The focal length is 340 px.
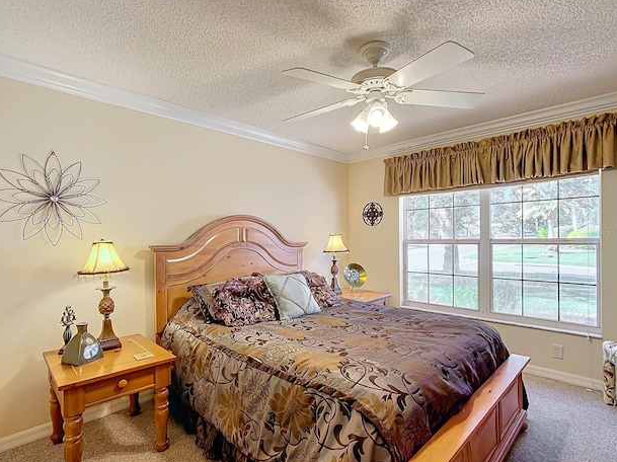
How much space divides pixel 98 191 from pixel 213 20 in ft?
5.09

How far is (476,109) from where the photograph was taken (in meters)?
3.17

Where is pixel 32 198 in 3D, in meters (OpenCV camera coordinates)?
(-1.86, -0.22, 2.27)

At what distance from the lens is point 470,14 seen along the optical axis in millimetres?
1794

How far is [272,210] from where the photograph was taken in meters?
3.80

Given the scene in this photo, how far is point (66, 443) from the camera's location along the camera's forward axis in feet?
5.75

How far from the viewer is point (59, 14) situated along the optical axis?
175 cm

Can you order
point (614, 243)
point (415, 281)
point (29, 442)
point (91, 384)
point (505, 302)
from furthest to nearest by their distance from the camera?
1. point (415, 281)
2. point (505, 302)
3. point (614, 243)
4. point (29, 442)
5. point (91, 384)

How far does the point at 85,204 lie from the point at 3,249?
1.83 feet

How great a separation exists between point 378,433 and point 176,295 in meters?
2.10

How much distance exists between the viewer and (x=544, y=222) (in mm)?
3393

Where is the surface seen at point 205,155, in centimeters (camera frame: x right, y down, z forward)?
(-99, -72, 323)

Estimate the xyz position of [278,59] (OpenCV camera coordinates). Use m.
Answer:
(-0.20, -1.12, 2.22)

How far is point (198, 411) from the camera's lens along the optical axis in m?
2.18

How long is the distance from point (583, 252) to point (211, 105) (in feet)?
12.0

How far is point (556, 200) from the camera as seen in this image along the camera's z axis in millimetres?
3326

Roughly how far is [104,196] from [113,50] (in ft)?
3.45

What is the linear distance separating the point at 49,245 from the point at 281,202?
7.23 feet

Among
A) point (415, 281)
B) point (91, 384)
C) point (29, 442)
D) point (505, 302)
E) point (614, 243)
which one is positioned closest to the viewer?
point (91, 384)

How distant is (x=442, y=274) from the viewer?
160 inches

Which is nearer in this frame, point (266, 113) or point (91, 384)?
point (91, 384)

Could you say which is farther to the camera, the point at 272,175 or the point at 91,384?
the point at 272,175

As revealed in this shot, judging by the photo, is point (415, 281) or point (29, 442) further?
point (415, 281)
